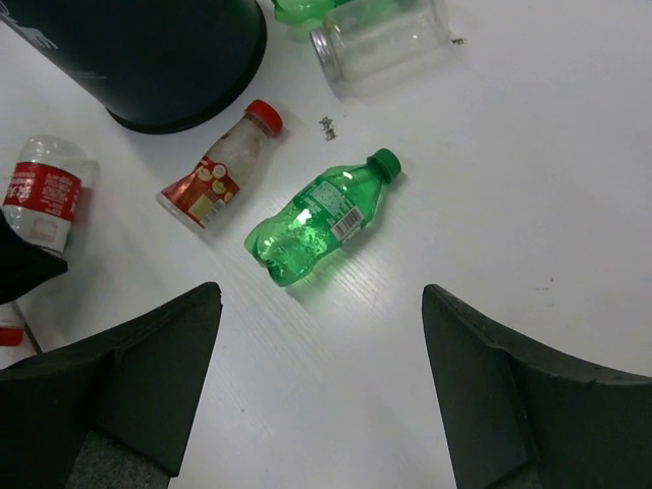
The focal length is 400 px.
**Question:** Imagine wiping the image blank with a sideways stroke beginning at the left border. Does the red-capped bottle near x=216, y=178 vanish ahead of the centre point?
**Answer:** Yes

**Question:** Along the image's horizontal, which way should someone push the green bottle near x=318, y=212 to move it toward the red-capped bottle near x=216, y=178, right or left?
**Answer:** Left

